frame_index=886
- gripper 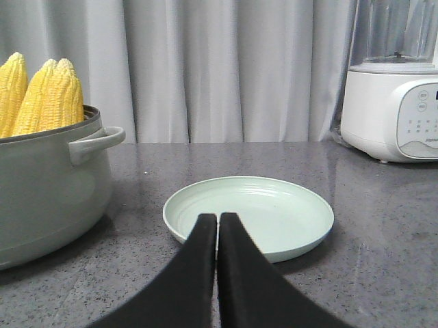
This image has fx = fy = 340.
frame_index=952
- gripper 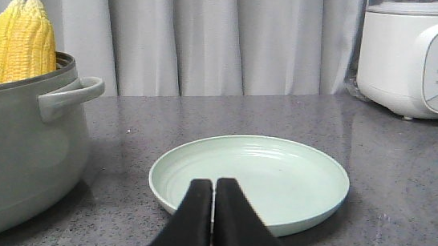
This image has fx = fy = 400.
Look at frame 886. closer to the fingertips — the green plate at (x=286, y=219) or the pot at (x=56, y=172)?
the pot
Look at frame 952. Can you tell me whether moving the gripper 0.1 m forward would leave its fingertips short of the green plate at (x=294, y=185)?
yes
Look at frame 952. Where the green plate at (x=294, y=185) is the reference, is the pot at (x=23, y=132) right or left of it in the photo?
left
